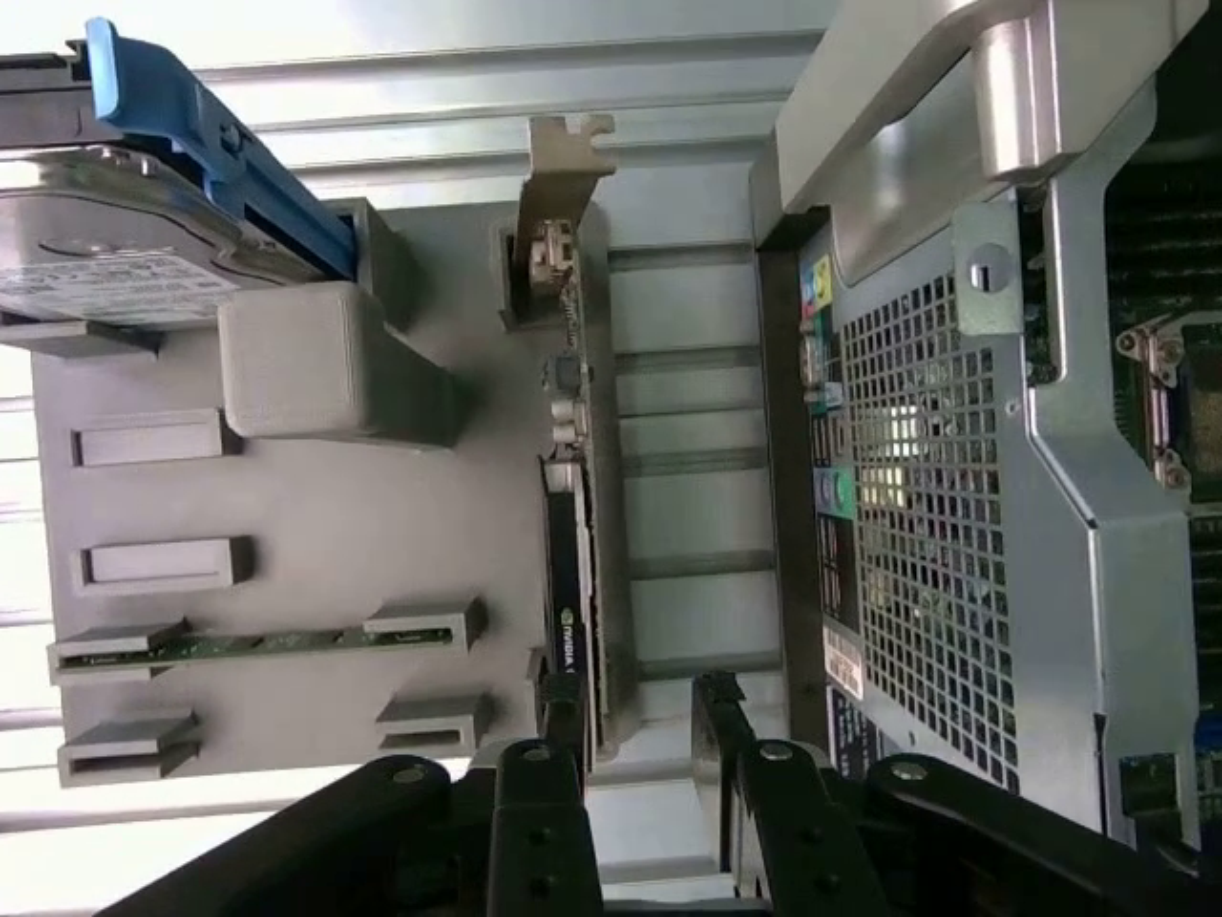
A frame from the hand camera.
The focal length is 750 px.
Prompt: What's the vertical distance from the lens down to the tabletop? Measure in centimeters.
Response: The camera is at 28.7 centimeters.

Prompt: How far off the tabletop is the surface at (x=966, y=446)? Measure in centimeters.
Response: It's 13.1 centimeters up.

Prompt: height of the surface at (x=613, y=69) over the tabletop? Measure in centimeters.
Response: Its height is 0.0 centimeters.

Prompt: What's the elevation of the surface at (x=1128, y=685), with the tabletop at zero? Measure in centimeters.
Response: Its height is 16.8 centimeters.

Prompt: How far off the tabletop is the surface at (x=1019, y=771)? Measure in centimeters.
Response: Its height is 14.2 centimeters.

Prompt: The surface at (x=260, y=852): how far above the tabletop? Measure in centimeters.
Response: It's 20.1 centimeters up.

